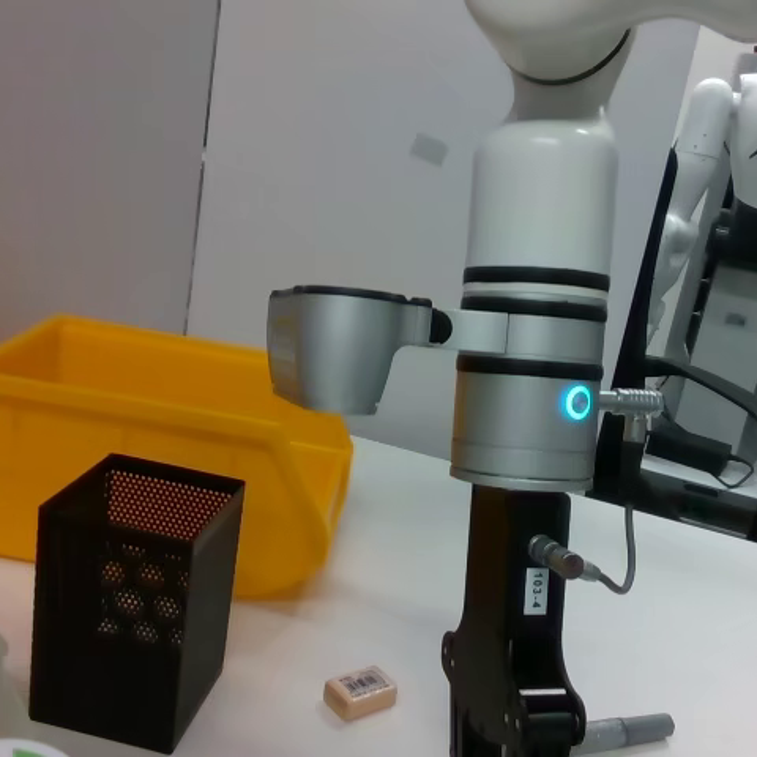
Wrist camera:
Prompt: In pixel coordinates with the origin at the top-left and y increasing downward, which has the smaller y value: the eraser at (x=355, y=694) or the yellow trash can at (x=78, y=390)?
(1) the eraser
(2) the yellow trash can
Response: 2

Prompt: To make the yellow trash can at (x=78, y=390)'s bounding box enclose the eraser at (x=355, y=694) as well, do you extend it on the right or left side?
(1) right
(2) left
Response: 1

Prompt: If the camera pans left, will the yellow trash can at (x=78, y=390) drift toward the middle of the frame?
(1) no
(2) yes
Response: 2

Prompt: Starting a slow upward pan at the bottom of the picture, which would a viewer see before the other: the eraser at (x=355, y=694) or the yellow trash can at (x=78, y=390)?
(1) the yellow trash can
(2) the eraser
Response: 2

